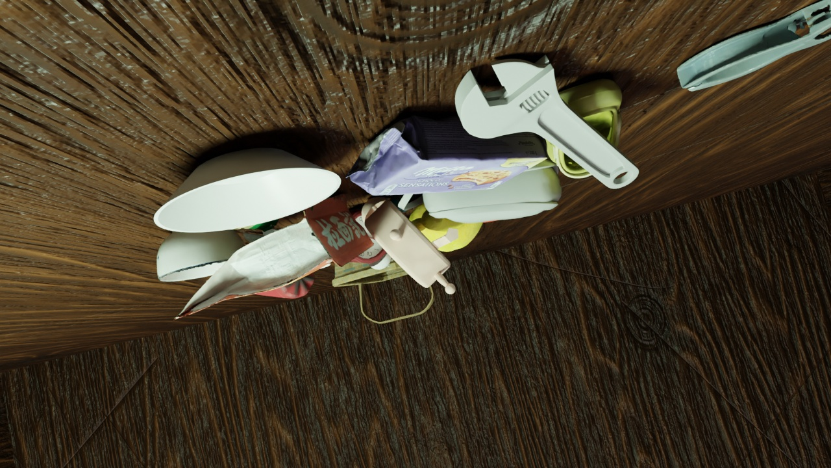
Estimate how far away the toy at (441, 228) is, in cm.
98.3
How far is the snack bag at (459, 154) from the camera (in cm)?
61.3
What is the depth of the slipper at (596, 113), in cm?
64.6
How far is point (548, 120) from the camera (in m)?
0.556
